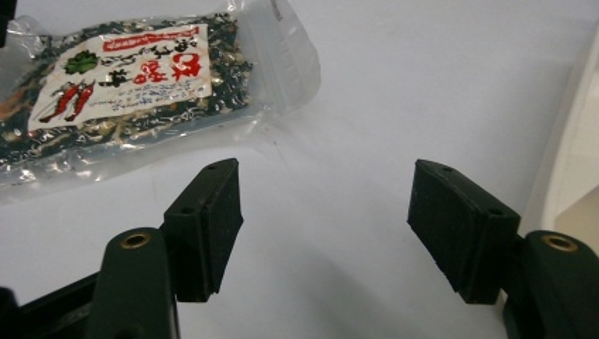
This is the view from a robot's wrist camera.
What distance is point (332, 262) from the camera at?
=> Roughly 142 mm.
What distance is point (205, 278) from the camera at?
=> Roughly 71 mm.
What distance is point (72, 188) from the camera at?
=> Roughly 180 mm.
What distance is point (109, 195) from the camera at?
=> Roughly 177 mm.
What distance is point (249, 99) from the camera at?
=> Roughly 204 mm.
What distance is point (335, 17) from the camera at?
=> Roughly 280 mm.
